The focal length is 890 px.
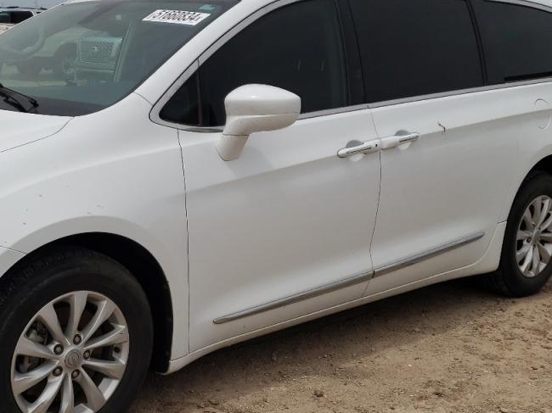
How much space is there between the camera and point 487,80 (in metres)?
4.85

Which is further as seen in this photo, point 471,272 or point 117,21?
point 471,272

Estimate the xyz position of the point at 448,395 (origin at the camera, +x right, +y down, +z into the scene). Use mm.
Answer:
(748, 828, 3973)

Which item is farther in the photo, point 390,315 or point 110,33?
point 390,315

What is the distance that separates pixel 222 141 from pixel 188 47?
1.35ft

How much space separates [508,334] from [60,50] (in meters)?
2.70

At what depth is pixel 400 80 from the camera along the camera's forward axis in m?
4.32

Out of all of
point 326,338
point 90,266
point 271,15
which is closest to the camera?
point 90,266

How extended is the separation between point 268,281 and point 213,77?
2.85 feet

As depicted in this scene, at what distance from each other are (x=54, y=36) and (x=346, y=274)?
1.75 metres

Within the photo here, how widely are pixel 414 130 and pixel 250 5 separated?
103 cm

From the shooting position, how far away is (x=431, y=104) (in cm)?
442

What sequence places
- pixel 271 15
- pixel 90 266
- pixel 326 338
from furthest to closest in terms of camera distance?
pixel 326 338
pixel 271 15
pixel 90 266

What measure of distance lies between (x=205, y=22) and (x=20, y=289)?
4.61 feet

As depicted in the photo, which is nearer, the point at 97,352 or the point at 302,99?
the point at 97,352

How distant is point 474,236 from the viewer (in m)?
4.76

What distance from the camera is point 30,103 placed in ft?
11.4

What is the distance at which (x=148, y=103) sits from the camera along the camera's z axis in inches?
132

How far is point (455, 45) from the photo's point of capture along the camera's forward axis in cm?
472

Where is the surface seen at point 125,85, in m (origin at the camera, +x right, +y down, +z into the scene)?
(-0.59, -0.48, 3.44)

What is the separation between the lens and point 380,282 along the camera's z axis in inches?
168

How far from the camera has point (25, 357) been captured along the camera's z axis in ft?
9.73

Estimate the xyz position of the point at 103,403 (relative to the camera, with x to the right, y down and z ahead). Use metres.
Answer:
(-0.63, 0.73, 3.20)
